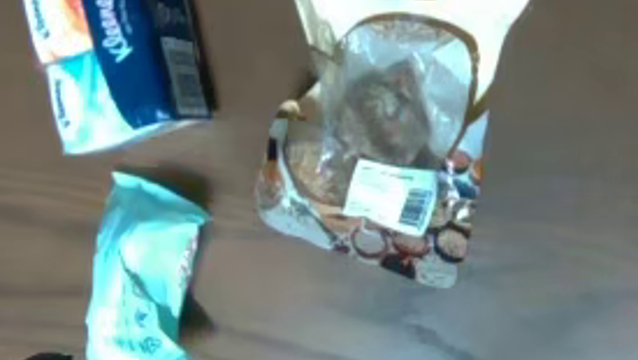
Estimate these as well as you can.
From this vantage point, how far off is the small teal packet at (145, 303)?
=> 0.453 m
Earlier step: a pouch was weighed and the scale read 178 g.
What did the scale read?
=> 178 g
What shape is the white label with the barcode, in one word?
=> Rectangular
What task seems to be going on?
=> Picking up or sorting packaged items
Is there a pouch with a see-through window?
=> Yes, there is
